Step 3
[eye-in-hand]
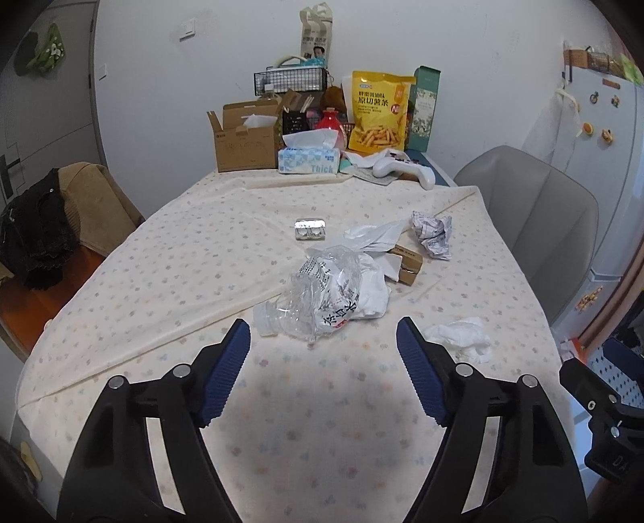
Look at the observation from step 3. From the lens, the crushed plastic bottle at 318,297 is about 21 cm away.
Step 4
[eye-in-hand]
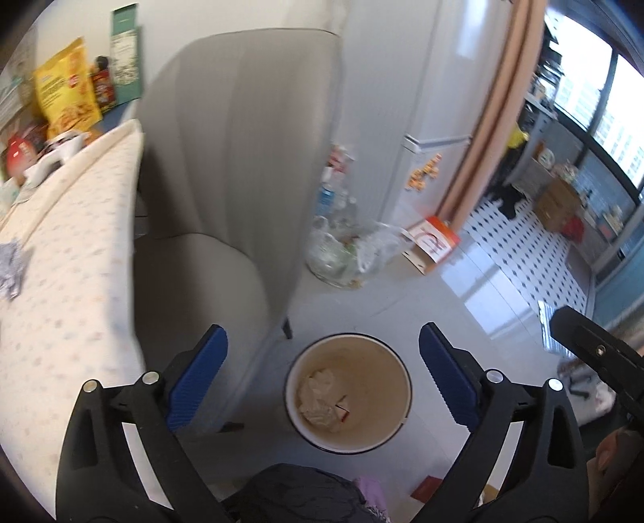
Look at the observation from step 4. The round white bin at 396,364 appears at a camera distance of 45 cm.
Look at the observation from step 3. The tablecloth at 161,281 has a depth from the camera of 28 cm.
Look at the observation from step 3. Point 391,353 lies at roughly 22 cm from the camera.
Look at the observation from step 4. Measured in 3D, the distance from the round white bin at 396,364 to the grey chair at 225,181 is 50 cm.
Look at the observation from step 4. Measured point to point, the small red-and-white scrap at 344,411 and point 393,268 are 71 cm apart.
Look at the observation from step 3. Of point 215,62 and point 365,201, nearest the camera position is point 365,201.
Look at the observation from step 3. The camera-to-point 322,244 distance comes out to 34 cm.
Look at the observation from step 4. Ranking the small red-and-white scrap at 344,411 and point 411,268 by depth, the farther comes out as point 411,268.
